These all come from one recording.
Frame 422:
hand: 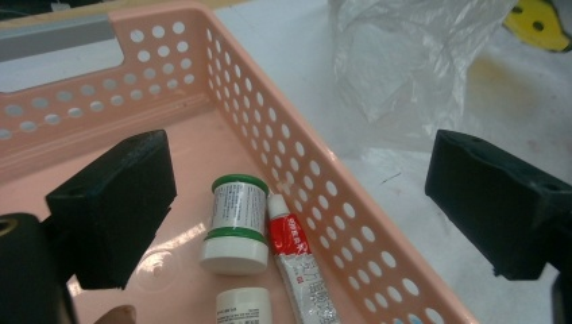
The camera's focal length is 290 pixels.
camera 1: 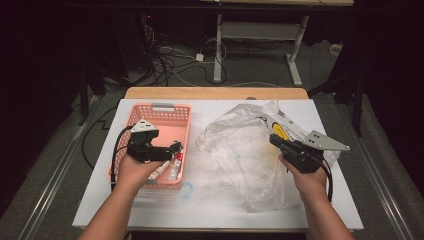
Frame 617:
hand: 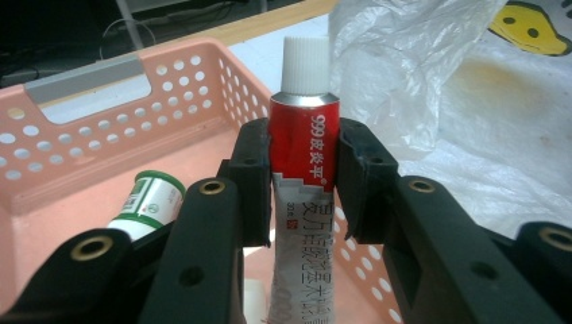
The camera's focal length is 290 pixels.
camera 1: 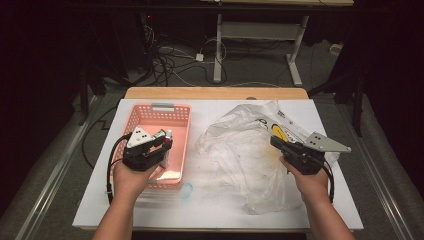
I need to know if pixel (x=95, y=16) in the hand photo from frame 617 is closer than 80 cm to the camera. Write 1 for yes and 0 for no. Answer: 0
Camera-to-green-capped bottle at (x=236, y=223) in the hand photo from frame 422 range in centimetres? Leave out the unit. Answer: 17.1
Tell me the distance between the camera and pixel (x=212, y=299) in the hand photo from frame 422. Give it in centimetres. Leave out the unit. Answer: 18.2
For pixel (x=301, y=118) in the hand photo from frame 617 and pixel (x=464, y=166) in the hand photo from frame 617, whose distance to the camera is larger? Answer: pixel (x=464, y=166) in the hand photo from frame 617
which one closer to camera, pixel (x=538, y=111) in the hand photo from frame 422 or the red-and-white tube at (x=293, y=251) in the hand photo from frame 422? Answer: red-and-white tube at (x=293, y=251) in the hand photo from frame 422
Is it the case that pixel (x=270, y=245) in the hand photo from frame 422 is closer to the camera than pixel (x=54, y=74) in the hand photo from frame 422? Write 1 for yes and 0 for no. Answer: 1
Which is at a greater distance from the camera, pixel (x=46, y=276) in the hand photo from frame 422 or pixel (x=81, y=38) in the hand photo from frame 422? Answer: pixel (x=81, y=38) in the hand photo from frame 422
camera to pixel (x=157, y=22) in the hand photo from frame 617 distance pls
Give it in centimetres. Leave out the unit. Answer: 183.1
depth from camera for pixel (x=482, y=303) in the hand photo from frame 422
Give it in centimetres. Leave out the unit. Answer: 20.3
